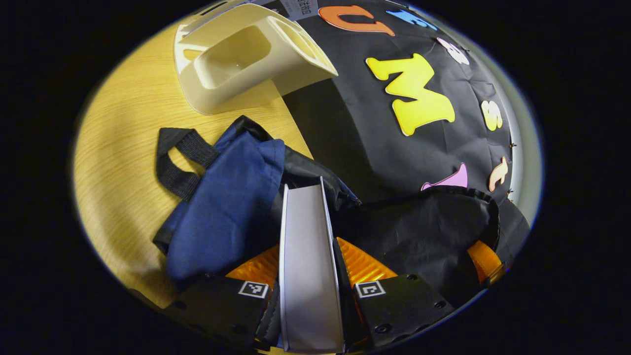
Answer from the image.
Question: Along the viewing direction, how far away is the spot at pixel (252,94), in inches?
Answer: 6.2 inches or so.

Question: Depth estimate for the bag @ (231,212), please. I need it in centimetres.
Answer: It's 11.7 centimetres away.

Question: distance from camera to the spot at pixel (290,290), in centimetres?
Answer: That's 7.2 centimetres.

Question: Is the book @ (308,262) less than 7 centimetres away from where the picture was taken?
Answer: no

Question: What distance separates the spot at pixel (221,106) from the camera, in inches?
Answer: It's roughly 5.4 inches from the lens.

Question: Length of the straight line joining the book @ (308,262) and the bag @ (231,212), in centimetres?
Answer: Roughly 7.8 centimetres in a straight line.

